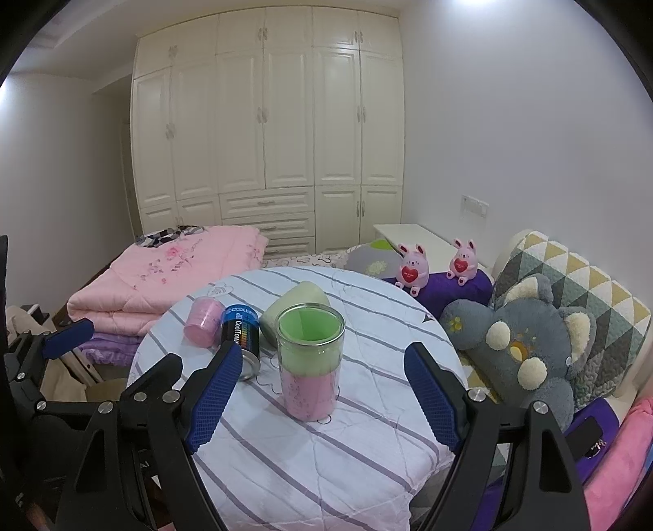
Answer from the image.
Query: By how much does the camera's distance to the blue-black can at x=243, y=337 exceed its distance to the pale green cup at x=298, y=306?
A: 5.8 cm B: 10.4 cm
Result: A
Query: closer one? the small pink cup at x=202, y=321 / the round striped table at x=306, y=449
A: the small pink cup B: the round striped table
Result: B
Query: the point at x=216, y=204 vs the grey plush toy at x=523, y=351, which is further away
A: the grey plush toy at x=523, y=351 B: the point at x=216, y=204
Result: B
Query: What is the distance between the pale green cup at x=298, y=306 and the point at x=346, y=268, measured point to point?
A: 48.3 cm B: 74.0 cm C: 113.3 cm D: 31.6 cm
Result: C
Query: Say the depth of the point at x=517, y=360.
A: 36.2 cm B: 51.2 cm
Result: B
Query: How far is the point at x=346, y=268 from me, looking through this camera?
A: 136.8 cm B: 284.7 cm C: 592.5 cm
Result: A
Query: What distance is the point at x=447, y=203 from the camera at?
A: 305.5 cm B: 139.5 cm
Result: B
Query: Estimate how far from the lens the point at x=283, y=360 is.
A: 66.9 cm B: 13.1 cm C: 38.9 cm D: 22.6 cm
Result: D
